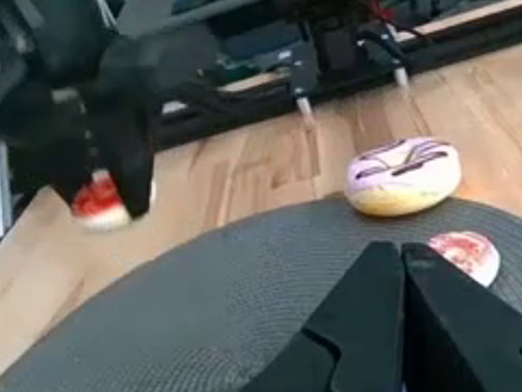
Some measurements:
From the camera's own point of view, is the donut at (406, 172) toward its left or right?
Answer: right
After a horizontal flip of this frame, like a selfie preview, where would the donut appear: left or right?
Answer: left
